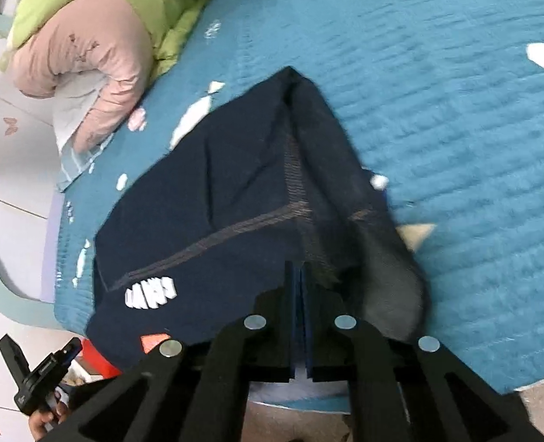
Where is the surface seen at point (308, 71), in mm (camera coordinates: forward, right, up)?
(265, 38, 166)

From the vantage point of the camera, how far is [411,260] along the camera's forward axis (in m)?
0.159

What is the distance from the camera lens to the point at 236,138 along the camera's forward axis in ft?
0.889

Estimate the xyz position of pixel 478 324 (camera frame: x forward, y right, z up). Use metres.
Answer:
(0.129, 0.134, -0.072)

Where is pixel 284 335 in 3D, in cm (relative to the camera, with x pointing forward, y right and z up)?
(7.6, 0.3, -3.5)

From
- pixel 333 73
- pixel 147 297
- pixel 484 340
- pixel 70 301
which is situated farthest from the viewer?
pixel 70 301

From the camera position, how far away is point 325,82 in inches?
9.69

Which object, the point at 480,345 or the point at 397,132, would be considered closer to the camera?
the point at 480,345

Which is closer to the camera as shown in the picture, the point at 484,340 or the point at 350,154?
the point at 484,340

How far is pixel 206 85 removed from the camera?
39.9cm

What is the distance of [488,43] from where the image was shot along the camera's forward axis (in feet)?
0.474

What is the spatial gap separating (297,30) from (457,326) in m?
0.382

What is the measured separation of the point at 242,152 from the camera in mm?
261

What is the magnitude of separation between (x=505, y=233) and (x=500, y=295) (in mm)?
42

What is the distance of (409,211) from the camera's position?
6.94 inches

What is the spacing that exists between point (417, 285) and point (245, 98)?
0.251 metres

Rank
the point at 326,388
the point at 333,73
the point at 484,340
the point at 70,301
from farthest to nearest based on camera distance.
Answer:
the point at 70,301 > the point at 333,73 > the point at 326,388 > the point at 484,340

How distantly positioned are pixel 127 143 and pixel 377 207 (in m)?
0.594

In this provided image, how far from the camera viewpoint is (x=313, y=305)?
3.49 inches

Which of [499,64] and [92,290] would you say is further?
[92,290]

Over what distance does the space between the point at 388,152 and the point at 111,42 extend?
1.956 ft

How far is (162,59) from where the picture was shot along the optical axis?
20.76 inches

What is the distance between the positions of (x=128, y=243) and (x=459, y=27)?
1.631 feet
